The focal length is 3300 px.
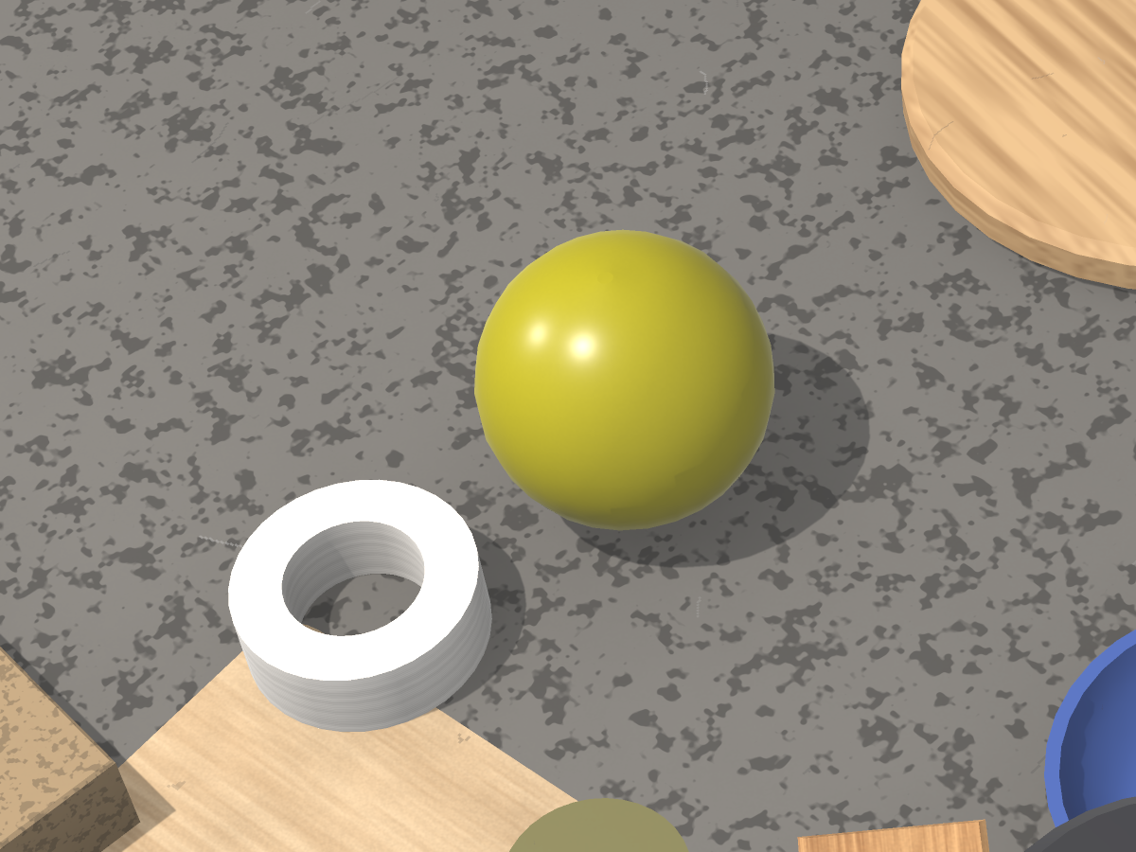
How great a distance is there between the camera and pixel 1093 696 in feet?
2.230

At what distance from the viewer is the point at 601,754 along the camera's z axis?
2.328ft

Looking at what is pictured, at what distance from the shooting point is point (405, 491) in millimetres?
740

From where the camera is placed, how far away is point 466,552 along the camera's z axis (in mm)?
726

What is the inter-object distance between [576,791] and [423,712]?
1.62 inches

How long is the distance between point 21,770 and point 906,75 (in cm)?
28.1

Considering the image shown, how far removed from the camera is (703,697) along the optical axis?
71.6 cm

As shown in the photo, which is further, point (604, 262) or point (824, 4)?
point (824, 4)

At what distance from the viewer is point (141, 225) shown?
83.5 cm

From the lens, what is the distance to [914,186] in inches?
31.79

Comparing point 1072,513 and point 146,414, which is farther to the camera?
point 146,414

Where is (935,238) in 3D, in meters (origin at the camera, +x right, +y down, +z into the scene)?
(0.089, -0.045, 0.795)

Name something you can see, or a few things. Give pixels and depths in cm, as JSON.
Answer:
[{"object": "ball", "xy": [624, 380], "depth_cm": 70.0}]

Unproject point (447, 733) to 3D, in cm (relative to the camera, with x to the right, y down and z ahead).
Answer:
(-2.6, 6.7, 71.9)

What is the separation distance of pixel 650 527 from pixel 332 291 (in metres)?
0.125

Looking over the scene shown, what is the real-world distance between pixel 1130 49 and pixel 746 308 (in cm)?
14.7

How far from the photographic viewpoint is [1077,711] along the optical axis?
676 mm
